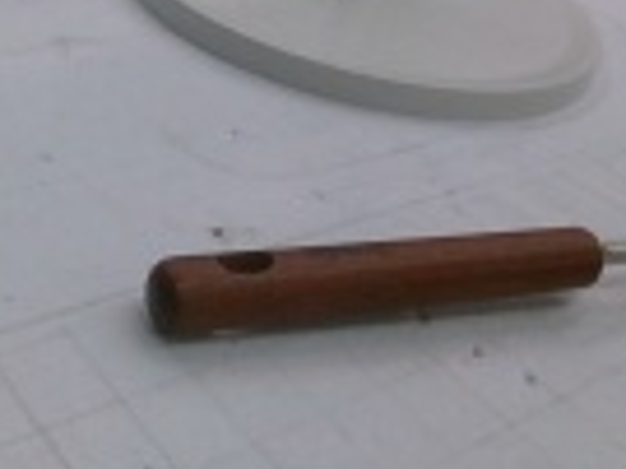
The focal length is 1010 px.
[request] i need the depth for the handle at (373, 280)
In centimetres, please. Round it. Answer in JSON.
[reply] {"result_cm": 26}
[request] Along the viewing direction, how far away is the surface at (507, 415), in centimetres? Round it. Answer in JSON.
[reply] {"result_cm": 25}
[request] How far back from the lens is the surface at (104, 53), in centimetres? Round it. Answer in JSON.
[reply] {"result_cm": 35}
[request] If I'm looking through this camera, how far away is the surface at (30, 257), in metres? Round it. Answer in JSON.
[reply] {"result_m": 0.25}
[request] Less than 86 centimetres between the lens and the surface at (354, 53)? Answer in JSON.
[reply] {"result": true}
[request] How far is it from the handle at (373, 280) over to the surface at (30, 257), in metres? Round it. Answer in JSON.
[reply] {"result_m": 0.09}
